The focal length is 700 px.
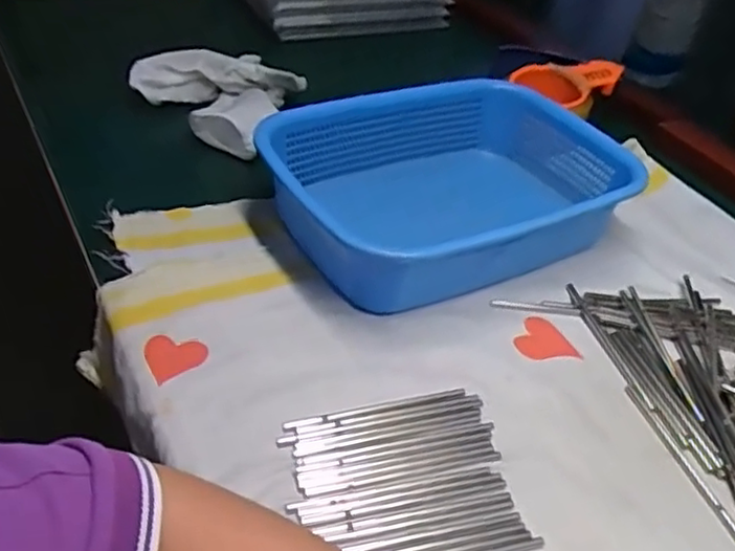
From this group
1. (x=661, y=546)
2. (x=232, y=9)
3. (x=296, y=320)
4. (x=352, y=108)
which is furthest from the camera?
(x=232, y=9)

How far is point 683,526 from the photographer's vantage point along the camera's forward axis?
401 mm

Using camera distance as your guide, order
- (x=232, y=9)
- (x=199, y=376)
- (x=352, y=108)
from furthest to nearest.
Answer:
(x=232, y=9)
(x=352, y=108)
(x=199, y=376)

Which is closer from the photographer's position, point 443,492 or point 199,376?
point 443,492

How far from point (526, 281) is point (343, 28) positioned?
0.494 metres

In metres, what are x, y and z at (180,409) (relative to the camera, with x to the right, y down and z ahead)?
(-0.112, 0.080, 0.422)

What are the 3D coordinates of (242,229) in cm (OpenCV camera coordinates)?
(-10.0, -3.6, 56.2)

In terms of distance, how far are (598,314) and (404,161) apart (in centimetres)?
23.8

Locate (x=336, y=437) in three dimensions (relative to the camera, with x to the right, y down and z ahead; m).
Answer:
(-0.018, 0.096, 0.417)

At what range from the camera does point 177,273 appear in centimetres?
51.5

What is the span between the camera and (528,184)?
2.252 ft

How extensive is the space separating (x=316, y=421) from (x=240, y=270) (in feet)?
0.502

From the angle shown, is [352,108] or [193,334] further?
[352,108]

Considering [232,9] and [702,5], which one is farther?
[232,9]

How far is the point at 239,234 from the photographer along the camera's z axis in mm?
559

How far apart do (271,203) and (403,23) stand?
0.451m

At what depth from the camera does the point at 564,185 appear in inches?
26.82

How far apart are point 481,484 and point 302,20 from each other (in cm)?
64.7

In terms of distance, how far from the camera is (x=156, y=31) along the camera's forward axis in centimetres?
98.3

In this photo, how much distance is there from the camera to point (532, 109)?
2.156 feet

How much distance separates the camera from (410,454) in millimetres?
413

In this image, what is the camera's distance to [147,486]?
30.7cm

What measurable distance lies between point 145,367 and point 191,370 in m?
0.029
